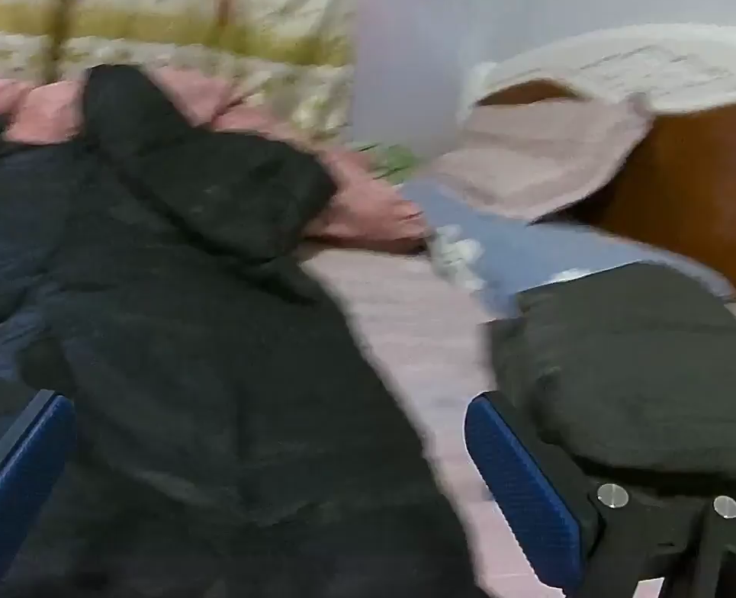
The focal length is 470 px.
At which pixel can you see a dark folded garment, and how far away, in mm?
(654,385), 259 mm

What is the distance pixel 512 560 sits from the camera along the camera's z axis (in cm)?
20.1

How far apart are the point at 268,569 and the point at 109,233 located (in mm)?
405

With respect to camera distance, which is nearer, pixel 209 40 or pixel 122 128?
pixel 122 128

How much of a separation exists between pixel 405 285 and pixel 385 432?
0.343 meters

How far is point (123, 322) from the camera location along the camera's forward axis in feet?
0.972

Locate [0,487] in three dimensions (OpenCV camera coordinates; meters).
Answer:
(-0.062, 0.036, 0.059)

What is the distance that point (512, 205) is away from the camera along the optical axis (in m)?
0.746

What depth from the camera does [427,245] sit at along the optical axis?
0.730 m

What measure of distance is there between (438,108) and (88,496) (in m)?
1.496

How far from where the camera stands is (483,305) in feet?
1.888

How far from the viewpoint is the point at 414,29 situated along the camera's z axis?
1.303 m

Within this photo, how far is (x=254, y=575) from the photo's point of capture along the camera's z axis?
0.152 metres

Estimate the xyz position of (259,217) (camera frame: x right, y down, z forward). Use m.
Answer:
(-0.120, -0.091, 0.507)

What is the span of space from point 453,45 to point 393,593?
155.0cm

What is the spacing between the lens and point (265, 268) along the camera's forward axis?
0.458 m

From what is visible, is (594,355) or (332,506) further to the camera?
(594,355)

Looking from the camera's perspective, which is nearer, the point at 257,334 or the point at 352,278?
the point at 257,334
